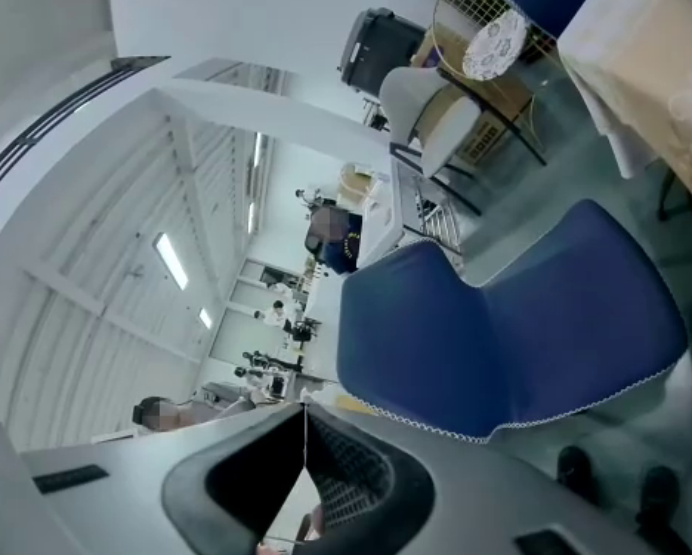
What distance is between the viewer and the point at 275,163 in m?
4.482

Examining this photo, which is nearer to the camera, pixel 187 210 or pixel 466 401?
pixel 466 401

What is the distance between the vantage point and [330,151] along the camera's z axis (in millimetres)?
1524

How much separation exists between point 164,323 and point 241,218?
2.667 m

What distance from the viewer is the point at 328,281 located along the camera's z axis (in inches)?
160.15

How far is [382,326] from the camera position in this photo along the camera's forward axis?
1.420 ft

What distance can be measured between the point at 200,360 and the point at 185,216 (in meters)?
3.118

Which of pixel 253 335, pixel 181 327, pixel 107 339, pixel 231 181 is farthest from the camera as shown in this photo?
pixel 253 335

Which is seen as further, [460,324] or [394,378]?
[460,324]

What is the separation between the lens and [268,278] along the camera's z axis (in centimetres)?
480.6

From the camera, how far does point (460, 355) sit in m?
0.408

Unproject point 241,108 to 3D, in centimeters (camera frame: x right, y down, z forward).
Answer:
(-68.3, -121.3, 127.5)

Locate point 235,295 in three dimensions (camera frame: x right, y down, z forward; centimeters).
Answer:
(-244.6, 37.8, 457.5)

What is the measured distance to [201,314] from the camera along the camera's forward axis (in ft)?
12.478

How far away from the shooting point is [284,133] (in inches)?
56.38

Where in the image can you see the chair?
(506, 329)

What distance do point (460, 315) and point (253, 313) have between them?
187.77 inches

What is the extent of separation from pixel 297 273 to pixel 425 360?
16.193 feet
